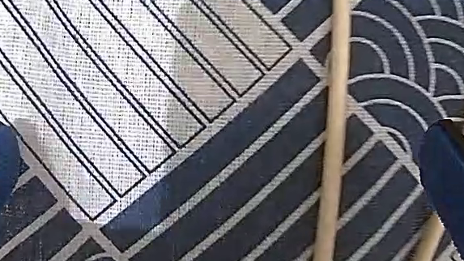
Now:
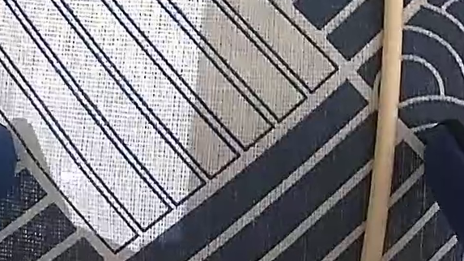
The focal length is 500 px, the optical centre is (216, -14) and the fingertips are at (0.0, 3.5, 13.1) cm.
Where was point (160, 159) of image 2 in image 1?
[134, 130]
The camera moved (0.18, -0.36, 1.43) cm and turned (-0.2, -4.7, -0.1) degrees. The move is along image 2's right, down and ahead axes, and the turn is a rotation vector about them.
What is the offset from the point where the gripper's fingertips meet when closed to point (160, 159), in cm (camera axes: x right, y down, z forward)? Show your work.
Match in image 1: (134, 130)
Lens distortion: small
With the camera's turn undone = (134, 130) rotated by (0.2, 4.7, 0.1) degrees = (175, 127)
Shift in y = 127 - 159 = -32 px
Pixels from centre = 127 - (-14) = 141 px
Depth = (focal length * move down - pixels from centre * move ahead) / shift = (500 * (-0.36) - 141 * 1.43) / (-32) = (-180 - 201.63) / (-32) = -381.63 / (-32) = 11.9 cm
Right of the camera ≈ -1.4 cm
Down from the camera ≈ 4.3 cm
From the fingertips = (right, down, depth) - fingertips = (-1.4, 4.3, 11.9) - (0.0, 3.5, 13.1) = (-1.4, 0.8, -1.2) cm
If I closed now, would that point be between the fingertips? yes
